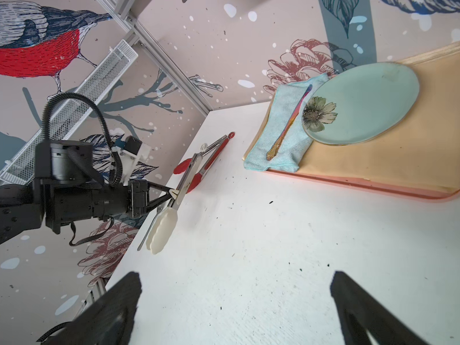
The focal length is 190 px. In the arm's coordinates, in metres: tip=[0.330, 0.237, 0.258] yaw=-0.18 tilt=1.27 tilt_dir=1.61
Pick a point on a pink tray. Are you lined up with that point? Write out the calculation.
Pink tray: at (353, 183)
Where the gripper would land, going straight down: (343, 331)
Offset right in the image ≈ 0.082 m
Offset up in the image ≈ 0.182 m
Image right, in the arm's axes = (cos(yaw), sin(yaw)) = (cos(-0.18), sin(-0.18)) = (0.984, -0.179)
Image up, in the arm's axes = (-sin(yaw), cos(yaw)) = (0.179, 0.984)
Move = offset right * image right + offset up * image up = 0.082 * (0.984, -0.179) + 0.182 * (0.179, 0.984) = (0.113, 0.164) m
New position = tip + move = (0.330, 0.237) + (0.113, 0.164) = (0.443, 0.401) m
Distance to move = sqrt(0.113^2 + 0.164^2) = 0.199 m
Lined up (within 0.02 m)? 0.199 >= 0.02, so no
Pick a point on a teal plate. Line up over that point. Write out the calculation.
Teal plate: at (364, 101)
Where the gripper would land, going straight down: (343, 331)
Offset right in the image ≈ 0.159 m
Offset up in the image ≈ 0.328 m
Image right, in the arm's axes = (cos(yaw), sin(yaw)) = (cos(-0.18), sin(-0.18)) = (0.984, -0.179)
Image up, in the arm's axes = (-sin(yaw), cos(yaw)) = (0.179, 0.984)
Move = offset right * image right + offset up * image up = 0.159 * (0.984, -0.179) + 0.328 * (0.179, 0.984) = (0.215, 0.294) m
New position = tip + move = (0.330, 0.237) + (0.215, 0.294) = (0.545, 0.531) m
Distance to move = sqrt(0.215^2 + 0.294^2) = 0.364 m
Lined up before the move (within 0.02 m)? 0.364 >= 0.02, so no
